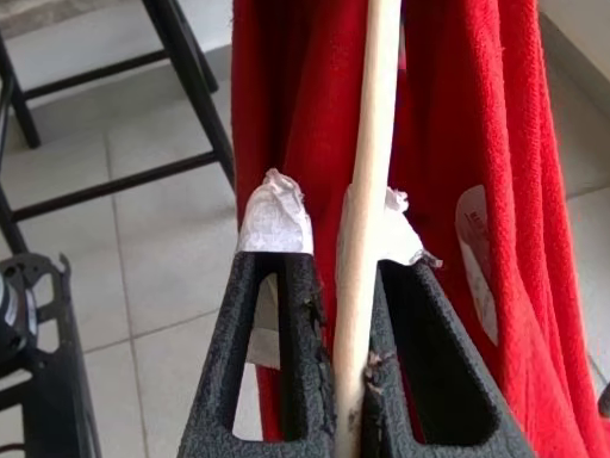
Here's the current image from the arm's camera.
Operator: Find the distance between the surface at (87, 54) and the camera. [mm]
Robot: ~1581 mm.
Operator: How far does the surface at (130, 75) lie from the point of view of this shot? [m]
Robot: ~1.713 m.
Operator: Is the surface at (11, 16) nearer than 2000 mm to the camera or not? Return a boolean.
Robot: True
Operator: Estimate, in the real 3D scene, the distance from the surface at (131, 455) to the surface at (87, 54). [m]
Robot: ~0.873 m.
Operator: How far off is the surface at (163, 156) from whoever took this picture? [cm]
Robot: ~150.3 cm.
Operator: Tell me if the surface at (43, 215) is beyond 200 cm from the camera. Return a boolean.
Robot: False
